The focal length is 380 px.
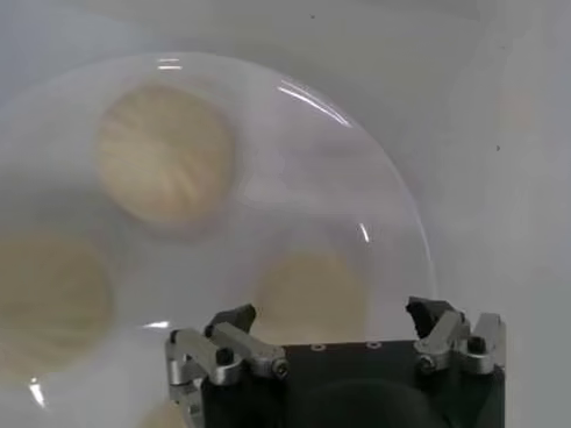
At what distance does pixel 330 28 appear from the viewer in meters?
0.295

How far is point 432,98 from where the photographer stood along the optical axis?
0.309 meters

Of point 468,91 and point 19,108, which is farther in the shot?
point 468,91

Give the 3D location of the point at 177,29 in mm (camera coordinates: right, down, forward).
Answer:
(-74, -126, 270)

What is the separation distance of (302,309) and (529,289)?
20.1 centimetres

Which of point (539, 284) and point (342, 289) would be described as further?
point (539, 284)

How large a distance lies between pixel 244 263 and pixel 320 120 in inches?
4.42

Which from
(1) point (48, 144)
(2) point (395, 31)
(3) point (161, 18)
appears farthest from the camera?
(2) point (395, 31)

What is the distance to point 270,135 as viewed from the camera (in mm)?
266

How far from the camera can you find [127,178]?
247mm

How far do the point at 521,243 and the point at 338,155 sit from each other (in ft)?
0.596

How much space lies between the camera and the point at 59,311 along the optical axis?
0.768ft

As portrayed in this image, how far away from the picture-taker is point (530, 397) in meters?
0.301

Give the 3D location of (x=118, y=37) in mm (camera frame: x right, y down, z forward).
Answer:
(-110, -116, 261)

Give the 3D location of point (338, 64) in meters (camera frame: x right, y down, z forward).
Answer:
(0.041, -0.115, 0.294)

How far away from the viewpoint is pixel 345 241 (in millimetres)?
276

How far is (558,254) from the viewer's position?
32.0 centimetres

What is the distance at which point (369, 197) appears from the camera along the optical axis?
0.278 metres

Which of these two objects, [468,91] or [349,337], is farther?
[468,91]

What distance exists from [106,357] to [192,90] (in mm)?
175

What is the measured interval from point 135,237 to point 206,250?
0.145ft

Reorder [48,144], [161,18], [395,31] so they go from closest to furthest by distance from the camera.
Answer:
[48,144]
[161,18]
[395,31]

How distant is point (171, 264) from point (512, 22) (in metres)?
0.356
